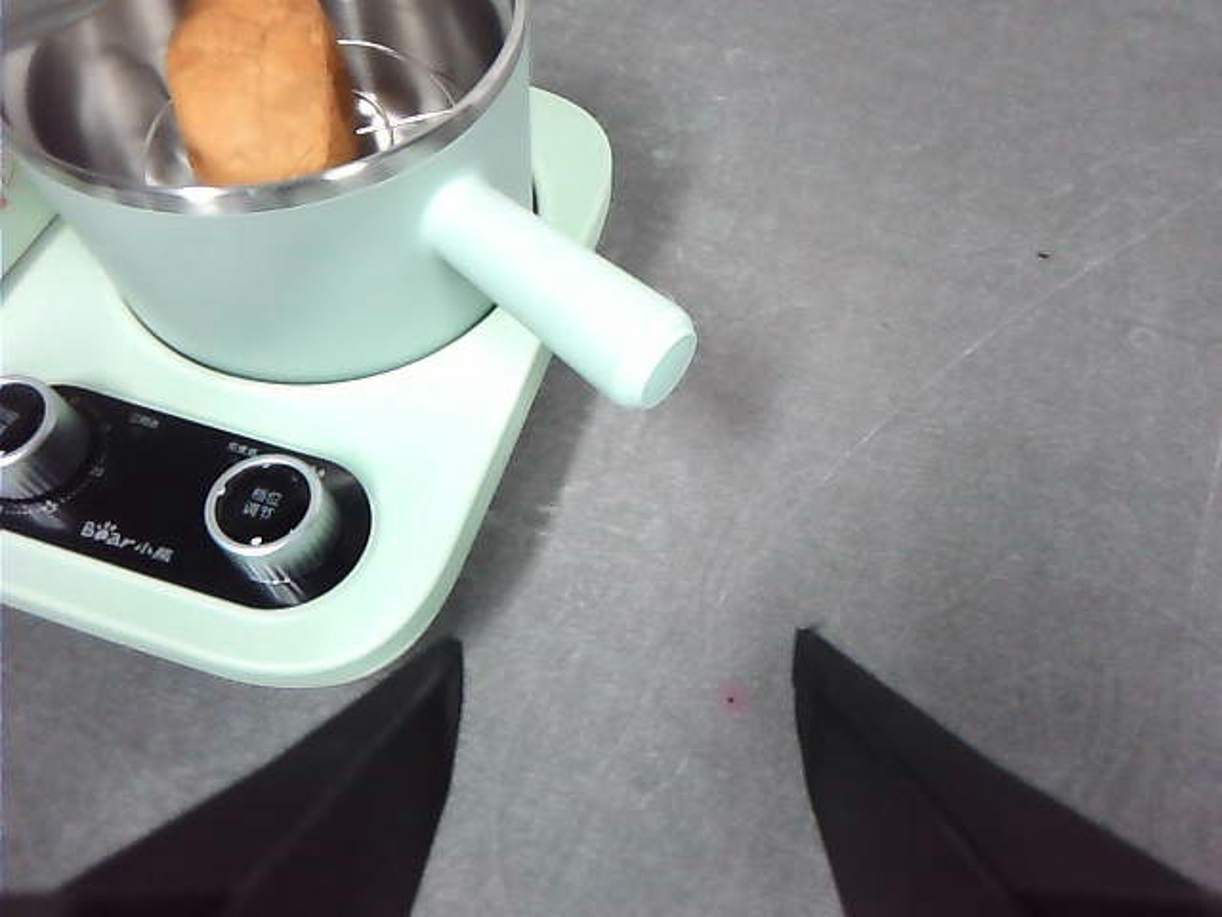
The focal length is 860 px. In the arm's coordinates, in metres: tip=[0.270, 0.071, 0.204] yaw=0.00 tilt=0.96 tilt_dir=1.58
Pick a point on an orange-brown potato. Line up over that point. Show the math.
Orange-brown potato: pixel (258, 85)
Spot straight below the gripper: (636, 870)
Error right in the image ≈ -0.105 m
Error up in the image ≈ 0.179 m
Image right, in the arm's axes = (cos(yaw), sin(yaw)) = (cos(0.00), sin(0.00)) = (1.000, 0.000)
Image up, in the arm's axes = (-sin(yaw), cos(yaw)) = (0.000, 1.000)
Move = error right · image right + error up · image up = -0.105 · (1.000, 0.000) + 0.179 · (0.000, 1.000) = (-0.105, 0.179) m
Goal = tip + move = (0.270, 0.071) + (-0.105, 0.179) = (0.165, 0.250) m
Distance to move = √((-0.105)² + 0.179²) = 0.208 m
Lined up already (within 0.02 m)? 0.208 ≥ 0.02, so no
